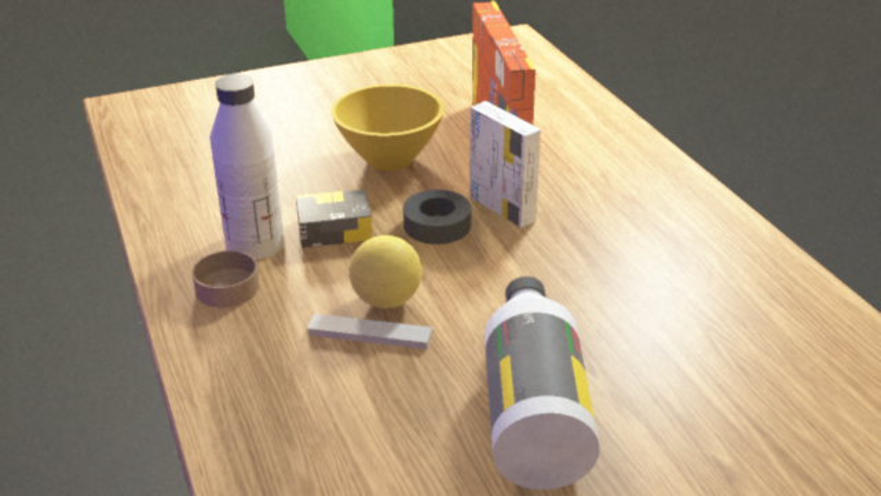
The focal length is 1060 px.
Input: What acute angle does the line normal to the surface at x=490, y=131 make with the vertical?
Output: 90 deg
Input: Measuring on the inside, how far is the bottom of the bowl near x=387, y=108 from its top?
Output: 5.3 cm
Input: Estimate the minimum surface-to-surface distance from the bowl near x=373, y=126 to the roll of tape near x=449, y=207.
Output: 5.2 cm
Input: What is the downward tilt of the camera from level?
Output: 34 deg
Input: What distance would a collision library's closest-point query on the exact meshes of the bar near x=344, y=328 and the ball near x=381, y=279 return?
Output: 1.2 cm
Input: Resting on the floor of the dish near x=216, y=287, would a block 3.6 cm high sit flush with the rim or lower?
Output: no
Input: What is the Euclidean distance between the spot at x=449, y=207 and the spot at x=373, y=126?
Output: 15.3 cm
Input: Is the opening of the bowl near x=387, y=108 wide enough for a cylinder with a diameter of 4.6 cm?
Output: yes
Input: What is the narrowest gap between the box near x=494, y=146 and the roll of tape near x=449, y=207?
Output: 2.3 cm
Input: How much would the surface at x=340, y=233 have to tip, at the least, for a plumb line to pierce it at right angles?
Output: 90 deg
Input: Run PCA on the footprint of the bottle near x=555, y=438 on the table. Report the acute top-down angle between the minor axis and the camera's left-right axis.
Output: 0 deg
